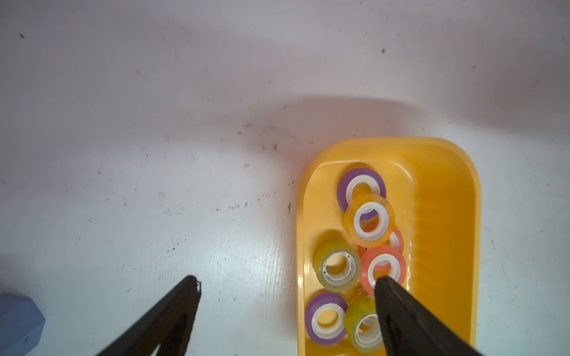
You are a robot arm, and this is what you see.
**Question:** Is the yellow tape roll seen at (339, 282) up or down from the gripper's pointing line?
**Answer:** Move the gripper down.

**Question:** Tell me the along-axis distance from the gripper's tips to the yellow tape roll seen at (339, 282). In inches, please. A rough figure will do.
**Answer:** 3 in along the approach axis.

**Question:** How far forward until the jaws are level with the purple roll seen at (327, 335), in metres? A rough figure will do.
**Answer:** Approx. 0.06 m.

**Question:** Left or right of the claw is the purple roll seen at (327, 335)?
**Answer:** The purple roll seen at (327, 335)? right.

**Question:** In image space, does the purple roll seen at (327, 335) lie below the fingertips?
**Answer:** Yes.

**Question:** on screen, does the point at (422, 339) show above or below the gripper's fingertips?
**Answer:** The point at (422, 339) appears below the gripper's fingertips in the image.

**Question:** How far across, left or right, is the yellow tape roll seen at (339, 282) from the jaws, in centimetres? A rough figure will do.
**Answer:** From here, 6 cm to the right.

